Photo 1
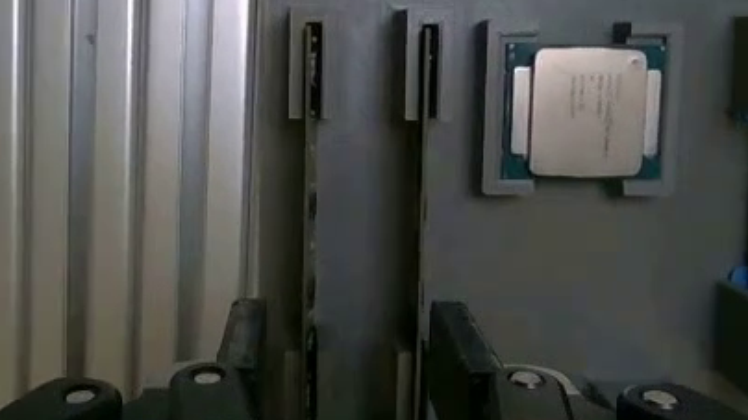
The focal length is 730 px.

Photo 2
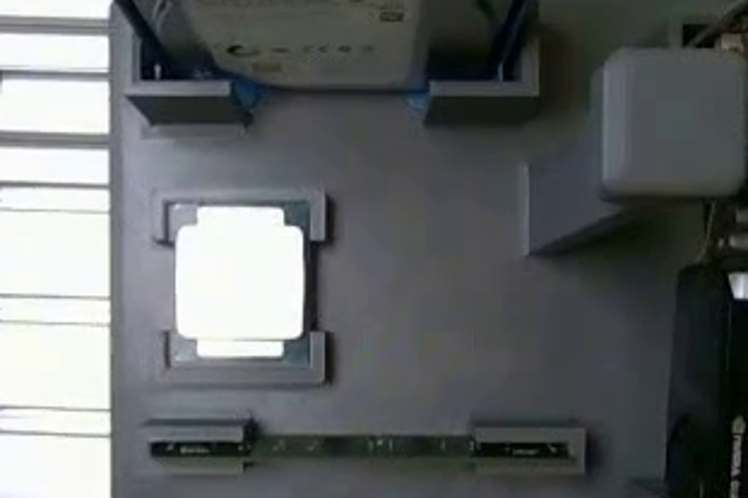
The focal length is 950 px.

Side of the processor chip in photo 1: right.
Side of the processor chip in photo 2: left.
